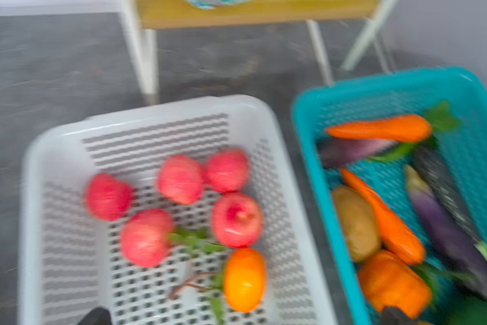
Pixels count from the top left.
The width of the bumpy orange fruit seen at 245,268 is 4.4 centimeters.
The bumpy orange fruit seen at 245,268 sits 33.6 centimeters from the camera.
